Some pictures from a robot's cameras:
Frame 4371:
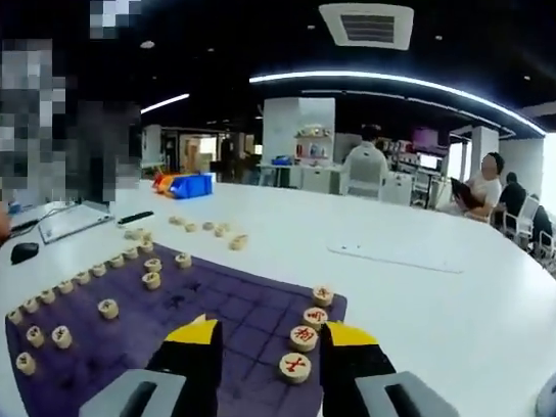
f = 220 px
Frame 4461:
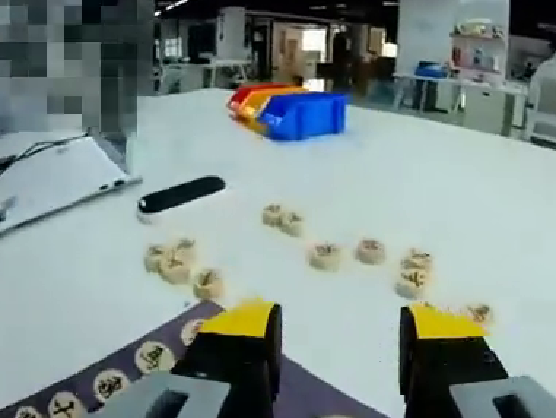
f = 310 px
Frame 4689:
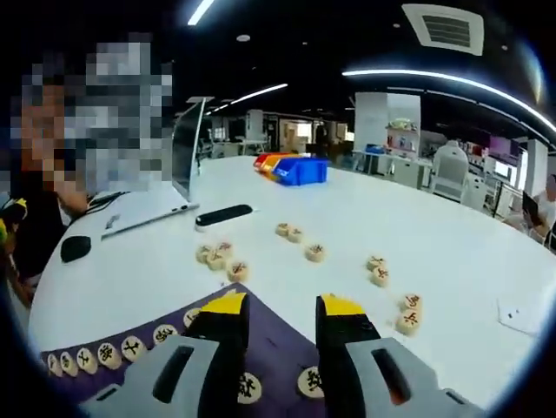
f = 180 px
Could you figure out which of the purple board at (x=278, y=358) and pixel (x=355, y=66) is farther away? pixel (x=355, y=66)
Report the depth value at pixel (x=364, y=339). about 5.8 cm
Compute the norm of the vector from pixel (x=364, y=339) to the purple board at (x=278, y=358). about 9.6 cm
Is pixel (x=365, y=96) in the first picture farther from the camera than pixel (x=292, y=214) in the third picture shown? yes
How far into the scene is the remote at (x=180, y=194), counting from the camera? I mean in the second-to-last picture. about 36.7 cm
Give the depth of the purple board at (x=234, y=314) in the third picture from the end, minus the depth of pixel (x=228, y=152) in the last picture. -497.8 cm
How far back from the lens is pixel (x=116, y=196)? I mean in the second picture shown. about 39.5 cm
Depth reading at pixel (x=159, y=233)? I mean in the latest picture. about 29.2 cm
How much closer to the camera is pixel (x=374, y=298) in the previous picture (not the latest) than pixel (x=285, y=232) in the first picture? 26.2 cm
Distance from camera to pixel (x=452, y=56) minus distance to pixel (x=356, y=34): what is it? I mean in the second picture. about -162.5 cm
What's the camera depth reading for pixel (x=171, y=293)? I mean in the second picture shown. about 24.0 cm
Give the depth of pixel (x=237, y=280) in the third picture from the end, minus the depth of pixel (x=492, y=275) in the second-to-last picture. 7.0 cm
